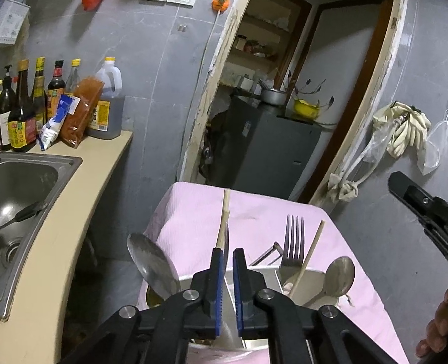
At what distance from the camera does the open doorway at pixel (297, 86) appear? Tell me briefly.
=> Close to 1642 millimeters.
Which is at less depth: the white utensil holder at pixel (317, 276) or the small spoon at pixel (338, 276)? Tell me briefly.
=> Closer: the small spoon
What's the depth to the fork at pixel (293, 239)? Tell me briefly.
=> 193 millimeters from the camera.
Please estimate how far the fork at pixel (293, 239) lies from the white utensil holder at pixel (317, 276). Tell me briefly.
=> roughly 56 millimeters
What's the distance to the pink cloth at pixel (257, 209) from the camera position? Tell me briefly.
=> About 472 millimeters from the camera.
